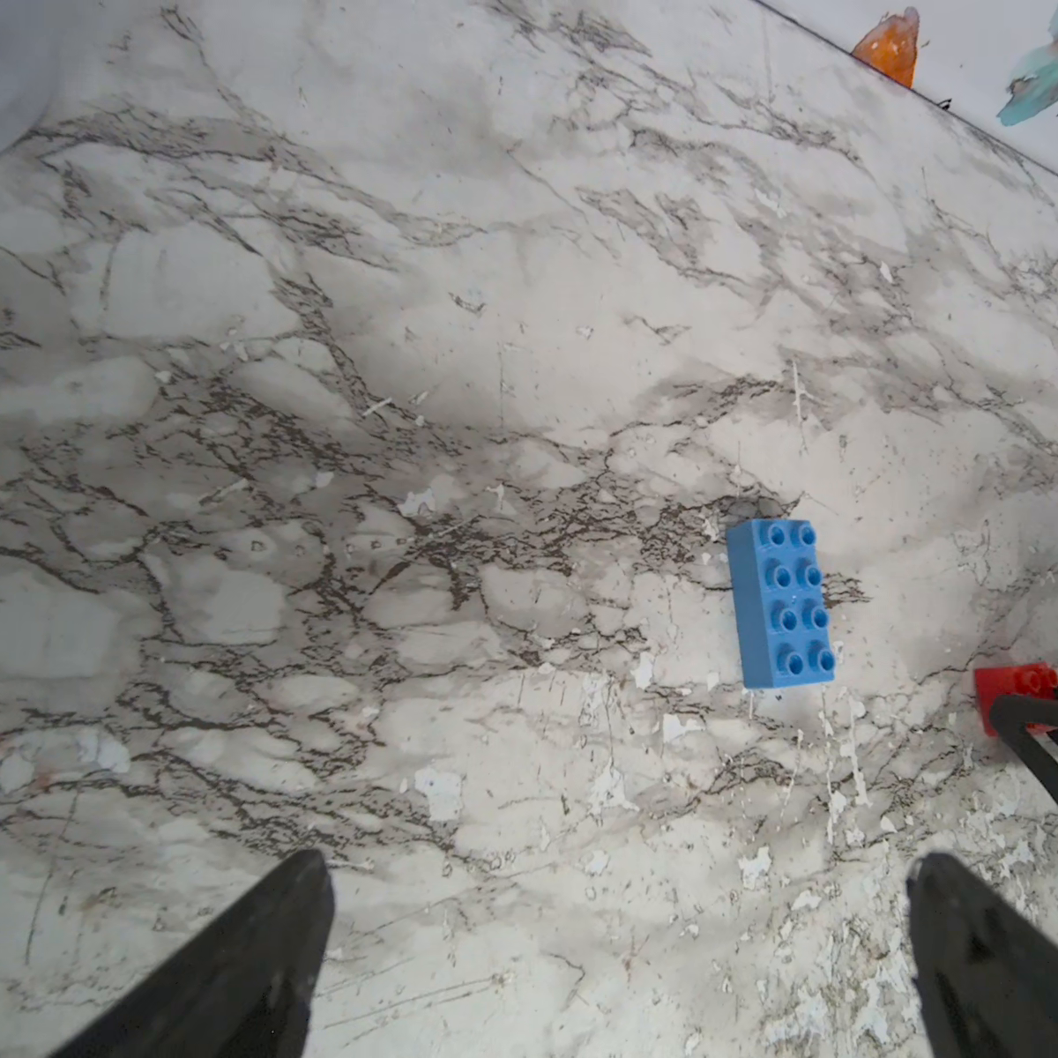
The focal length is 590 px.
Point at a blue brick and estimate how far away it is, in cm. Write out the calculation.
Position in the image: (782, 602)
Opposite edges: (736, 608), (823, 597)
Size in pixels = √((823 - 736)² + (608 - 597)²) = 88 px
Actual size ≈ 3.6 cm
Depth = focal length × actual size / size in pixels = 590 × 3.6 / 88 = 24.1 cm
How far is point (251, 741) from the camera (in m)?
0.173
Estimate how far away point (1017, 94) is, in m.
0.434
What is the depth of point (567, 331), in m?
0.247
